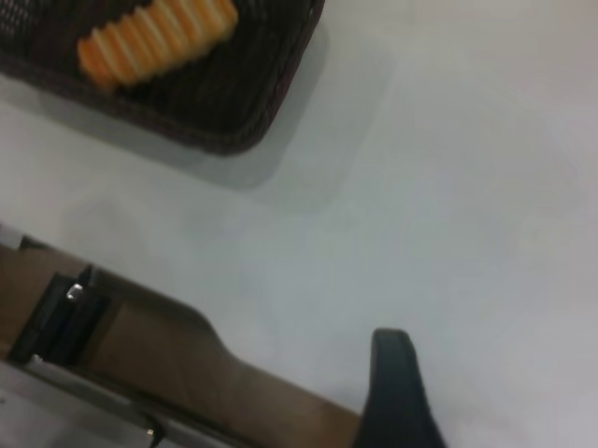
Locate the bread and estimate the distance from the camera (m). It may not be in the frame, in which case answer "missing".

153,38, 0.50 metres

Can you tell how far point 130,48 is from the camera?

0.50 metres

